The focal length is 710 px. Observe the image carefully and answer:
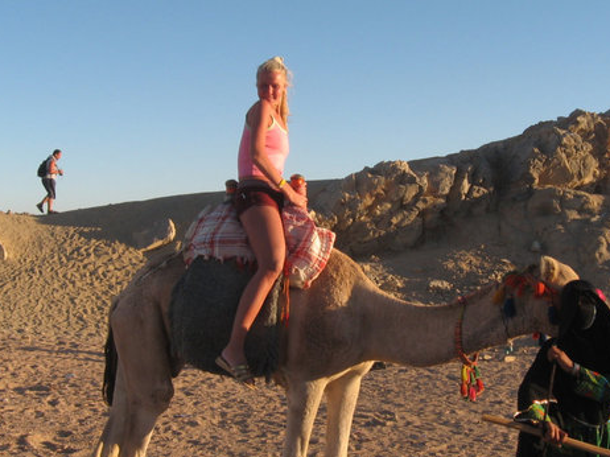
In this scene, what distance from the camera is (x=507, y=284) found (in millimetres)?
3592

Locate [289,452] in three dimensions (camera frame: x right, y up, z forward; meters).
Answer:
(-0.09, -1.30, 4.15)

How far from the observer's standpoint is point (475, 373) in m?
3.90

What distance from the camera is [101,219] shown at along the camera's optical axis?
61.7 feet

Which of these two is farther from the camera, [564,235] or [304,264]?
[564,235]

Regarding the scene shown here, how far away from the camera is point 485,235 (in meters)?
16.0

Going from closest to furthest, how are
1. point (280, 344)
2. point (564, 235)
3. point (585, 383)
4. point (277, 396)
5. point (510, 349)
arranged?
point (585, 383), point (280, 344), point (277, 396), point (510, 349), point (564, 235)

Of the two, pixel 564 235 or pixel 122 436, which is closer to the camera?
pixel 122 436

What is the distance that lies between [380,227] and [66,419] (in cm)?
943

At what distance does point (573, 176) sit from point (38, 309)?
1202 cm

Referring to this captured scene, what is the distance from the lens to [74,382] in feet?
30.7

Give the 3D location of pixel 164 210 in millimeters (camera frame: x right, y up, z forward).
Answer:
(-3658, 466, 18661)

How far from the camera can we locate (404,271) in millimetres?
15097

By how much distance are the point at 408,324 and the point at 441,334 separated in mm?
221

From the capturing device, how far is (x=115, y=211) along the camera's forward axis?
19351 mm

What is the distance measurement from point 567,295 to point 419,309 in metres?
1.01

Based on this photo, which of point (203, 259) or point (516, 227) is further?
point (516, 227)

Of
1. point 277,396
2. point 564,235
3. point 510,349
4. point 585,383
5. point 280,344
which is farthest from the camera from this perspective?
point 564,235

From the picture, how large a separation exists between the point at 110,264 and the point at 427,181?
24.3ft

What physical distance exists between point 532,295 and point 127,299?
2495mm

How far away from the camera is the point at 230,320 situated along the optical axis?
410 cm

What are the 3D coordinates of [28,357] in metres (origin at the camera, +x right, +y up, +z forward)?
(-4.16, -1.94, 10.87)

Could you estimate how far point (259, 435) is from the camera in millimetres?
7076
